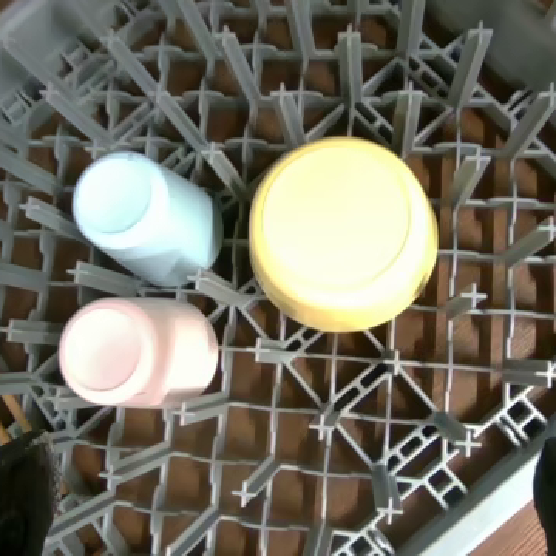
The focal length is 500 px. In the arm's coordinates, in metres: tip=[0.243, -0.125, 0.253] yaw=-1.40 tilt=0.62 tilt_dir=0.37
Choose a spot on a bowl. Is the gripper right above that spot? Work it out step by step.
Bowl: pixel (342, 232)
Where the gripper would land: (345, 393)
Gap right in the picture ≈ 0.001 m
Gap up in the picture ≈ 0.090 m
Picture right, in the arm's axes = (cos(yaw), sin(yaw)) = (cos(-1.40), sin(-1.40)) = (0.170, -0.985)
Picture up, in the arm's axes = (-sin(yaw), cos(yaw)) = (0.985, 0.170)
Move = gap right * picture right + gap up * picture up = 0.001 * (0.170, -0.985) + 0.090 * (0.985, 0.170) = (0.089, 0.014) m
Goal = tip + move = (0.243, -0.125) + (0.089, 0.014) = (0.332, -0.111) m
Distance to move = sqrt(0.089^2 + 0.014^2) = 0.090 m
Lined up (within 0.02 m)? 0.090 >= 0.02, so no
